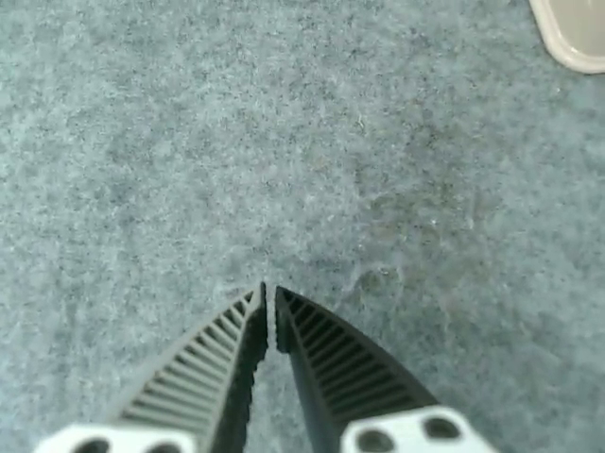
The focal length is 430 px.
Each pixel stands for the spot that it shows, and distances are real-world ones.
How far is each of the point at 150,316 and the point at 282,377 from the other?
2.17 inches

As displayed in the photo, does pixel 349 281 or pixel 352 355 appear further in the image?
pixel 349 281

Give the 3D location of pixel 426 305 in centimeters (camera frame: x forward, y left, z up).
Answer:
(16.5, -4.9, -3.0)

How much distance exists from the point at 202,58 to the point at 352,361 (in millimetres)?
158

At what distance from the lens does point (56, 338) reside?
162 millimetres

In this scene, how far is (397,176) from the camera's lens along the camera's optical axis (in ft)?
0.588

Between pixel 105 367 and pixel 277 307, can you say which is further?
pixel 105 367

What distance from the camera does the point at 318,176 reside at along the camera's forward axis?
0.589ft

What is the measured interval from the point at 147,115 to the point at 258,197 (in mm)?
62

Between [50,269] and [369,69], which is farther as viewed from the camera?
[369,69]

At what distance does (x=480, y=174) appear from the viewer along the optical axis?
0.590 ft

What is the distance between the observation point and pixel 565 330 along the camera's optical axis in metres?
0.162

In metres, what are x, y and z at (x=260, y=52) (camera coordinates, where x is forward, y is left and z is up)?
(0.197, 0.019, 0.081)

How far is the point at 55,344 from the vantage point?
0.161 m

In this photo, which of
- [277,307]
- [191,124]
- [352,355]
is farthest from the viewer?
[191,124]

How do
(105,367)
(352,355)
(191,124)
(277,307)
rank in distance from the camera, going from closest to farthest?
(352,355), (277,307), (105,367), (191,124)

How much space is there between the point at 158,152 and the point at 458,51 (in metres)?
0.142

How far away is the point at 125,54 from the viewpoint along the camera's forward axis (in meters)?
0.196

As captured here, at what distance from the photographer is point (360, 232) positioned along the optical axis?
6.80 inches

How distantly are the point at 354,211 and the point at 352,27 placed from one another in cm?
9.1

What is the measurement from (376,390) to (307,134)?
0.124 metres

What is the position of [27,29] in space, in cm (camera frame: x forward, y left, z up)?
(20.1, 12.9, 9.4)

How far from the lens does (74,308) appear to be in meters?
0.165
